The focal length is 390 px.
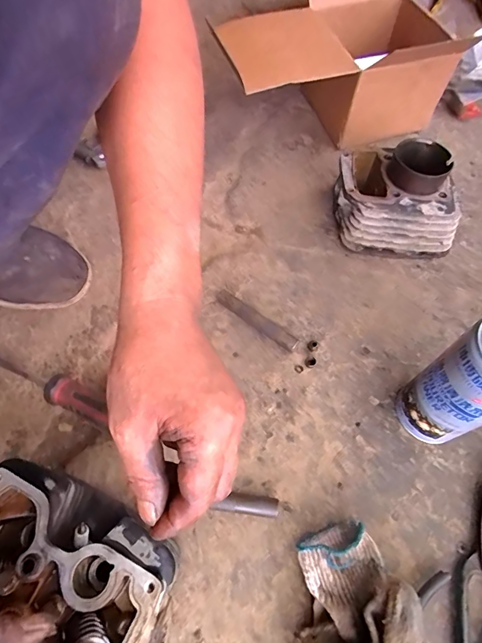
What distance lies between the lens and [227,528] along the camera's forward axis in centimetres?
35.3

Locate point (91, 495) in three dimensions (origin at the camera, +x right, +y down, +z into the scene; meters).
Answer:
(-0.129, 0.150, 0.337)

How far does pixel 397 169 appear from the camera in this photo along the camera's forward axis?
1.548 feet

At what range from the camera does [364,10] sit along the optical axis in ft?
1.806

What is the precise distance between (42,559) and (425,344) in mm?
414

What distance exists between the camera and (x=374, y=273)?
1.616 ft

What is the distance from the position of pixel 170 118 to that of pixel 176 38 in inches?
2.22

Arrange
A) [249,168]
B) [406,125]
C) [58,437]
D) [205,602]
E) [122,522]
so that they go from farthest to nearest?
1. [406,125]
2. [249,168]
3. [58,437]
4. [205,602]
5. [122,522]

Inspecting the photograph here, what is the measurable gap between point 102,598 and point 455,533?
305mm

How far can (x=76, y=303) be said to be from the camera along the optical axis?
46.2 centimetres

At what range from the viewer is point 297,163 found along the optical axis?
0.593 m

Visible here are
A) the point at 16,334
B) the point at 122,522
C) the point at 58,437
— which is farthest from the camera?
the point at 16,334

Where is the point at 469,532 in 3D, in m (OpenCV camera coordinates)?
(0.209, 0.193, 0.359)

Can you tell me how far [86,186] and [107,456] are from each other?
1.221 ft

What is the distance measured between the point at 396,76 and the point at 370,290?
0.380m

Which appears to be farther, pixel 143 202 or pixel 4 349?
pixel 4 349

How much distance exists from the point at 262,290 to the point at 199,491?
0.956 feet

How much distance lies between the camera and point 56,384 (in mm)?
381

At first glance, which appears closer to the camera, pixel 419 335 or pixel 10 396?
pixel 10 396

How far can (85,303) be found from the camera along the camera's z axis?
0.466 metres

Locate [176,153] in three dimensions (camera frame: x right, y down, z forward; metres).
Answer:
(-0.043, -0.113, 0.264)

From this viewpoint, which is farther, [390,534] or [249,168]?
[249,168]

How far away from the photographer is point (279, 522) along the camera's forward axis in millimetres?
356
